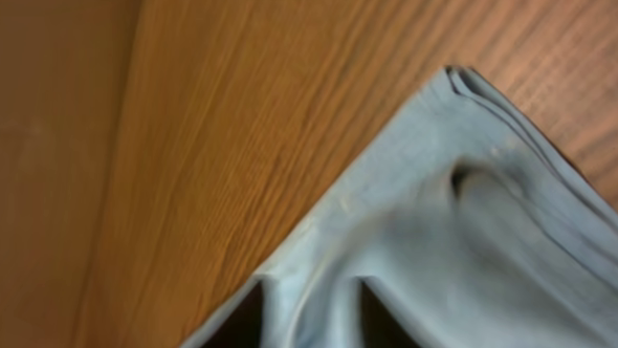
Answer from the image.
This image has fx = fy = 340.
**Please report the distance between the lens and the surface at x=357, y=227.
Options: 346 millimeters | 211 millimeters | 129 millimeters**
211 millimeters

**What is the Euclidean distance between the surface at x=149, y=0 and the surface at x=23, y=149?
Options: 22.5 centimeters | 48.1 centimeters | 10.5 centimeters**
22.5 centimeters

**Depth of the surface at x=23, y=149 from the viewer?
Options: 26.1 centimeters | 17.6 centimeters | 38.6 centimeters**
38.6 centimeters

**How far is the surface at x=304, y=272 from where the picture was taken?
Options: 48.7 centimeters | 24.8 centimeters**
24.8 centimeters

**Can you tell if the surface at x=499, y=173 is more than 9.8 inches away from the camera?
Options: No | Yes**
No

